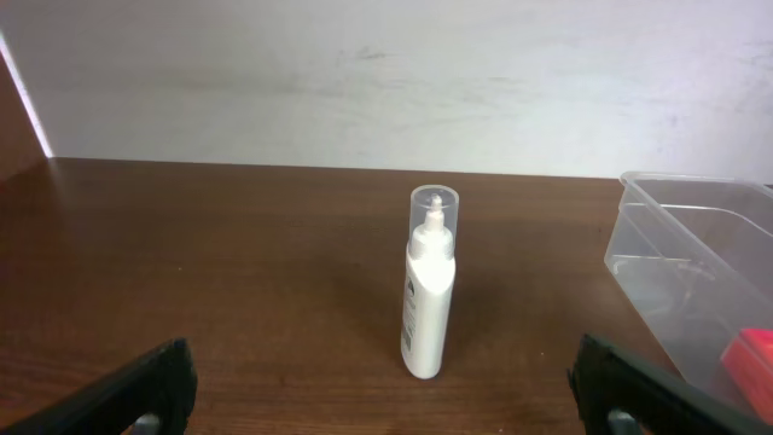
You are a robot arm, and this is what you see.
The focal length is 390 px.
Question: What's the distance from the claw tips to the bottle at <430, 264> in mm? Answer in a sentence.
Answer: Measured from the fingertips, the bottle at <430, 264> is 152 mm away.

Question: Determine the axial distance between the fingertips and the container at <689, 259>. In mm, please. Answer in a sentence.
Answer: Only counting the approach direction, the container at <689, 259> is forward of the fingertip plane by 177 mm.

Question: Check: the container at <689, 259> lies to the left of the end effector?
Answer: no

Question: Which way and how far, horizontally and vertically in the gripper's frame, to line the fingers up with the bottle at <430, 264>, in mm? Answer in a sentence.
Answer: In gripper coordinates, pointing the fingers straight at the bottle at <430, 264> calls for a shift of 27 mm right and 61 mm down.

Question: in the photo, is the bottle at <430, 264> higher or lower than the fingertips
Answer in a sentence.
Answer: In the photo, the bottle at <430, 264> appears higher than the fingertips.

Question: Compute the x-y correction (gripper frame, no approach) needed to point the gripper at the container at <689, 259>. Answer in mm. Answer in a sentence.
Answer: The alignment correction needed for the container at <689, 259> in gripper coordinates is 225 mm right and 82 mm down.

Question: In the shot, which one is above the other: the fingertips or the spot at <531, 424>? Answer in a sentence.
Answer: The fingertips appear above the spot at <531, 424> in the shot.

